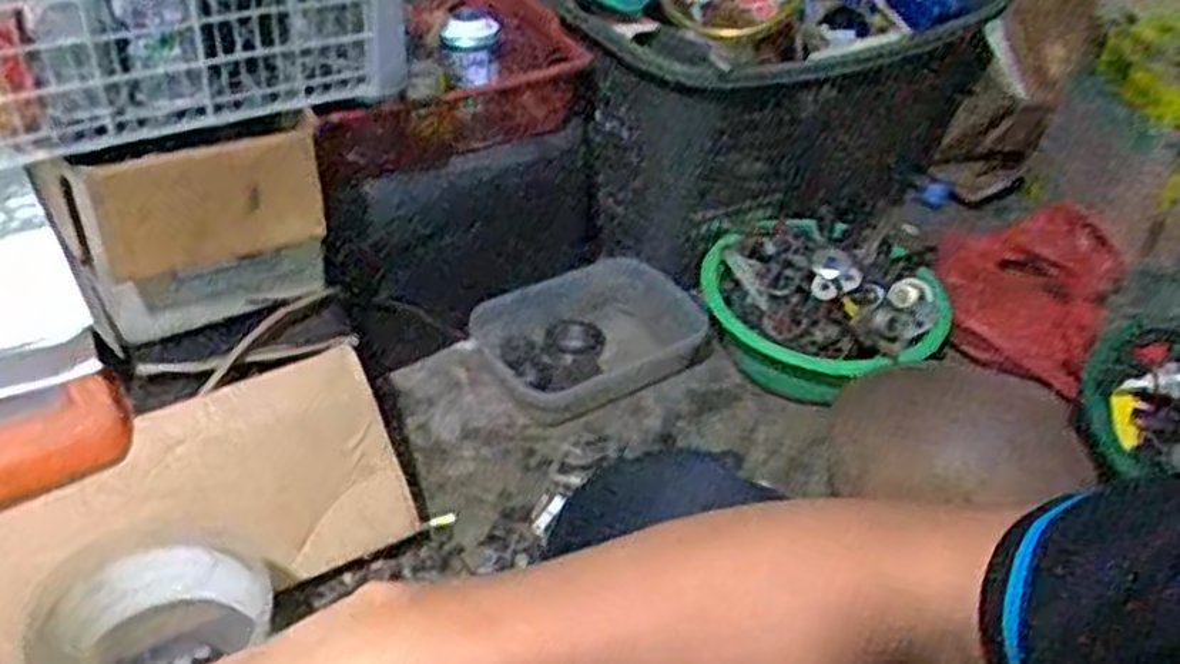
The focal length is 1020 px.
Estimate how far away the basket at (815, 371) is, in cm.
117.0
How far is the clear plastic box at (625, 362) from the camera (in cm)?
118.0
